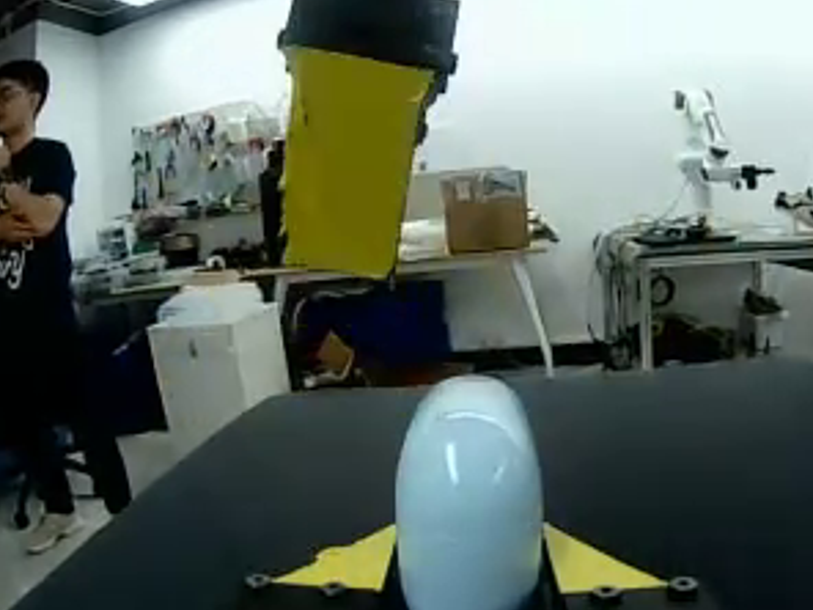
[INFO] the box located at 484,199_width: 0.33 m
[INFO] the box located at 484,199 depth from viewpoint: 2.39 m
